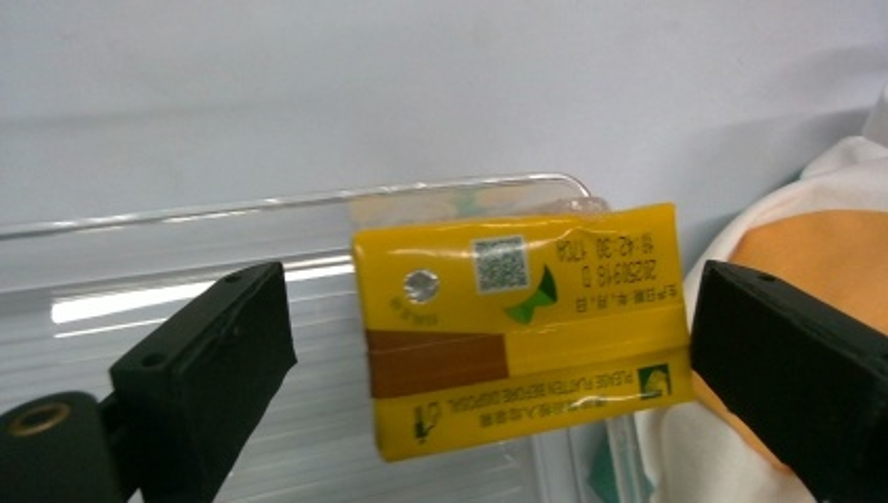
[INFO] estimated width of the carton @ (524, 338) (metres): 0.06
[INFO] the carton @ (524, 338) camera range (metres): 0.10
